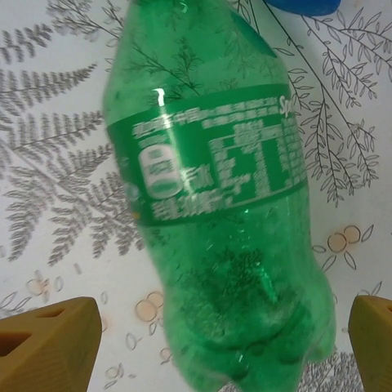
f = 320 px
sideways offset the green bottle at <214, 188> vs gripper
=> Left 0.3 cm.
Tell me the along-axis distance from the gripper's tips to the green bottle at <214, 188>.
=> 0.8 cm.
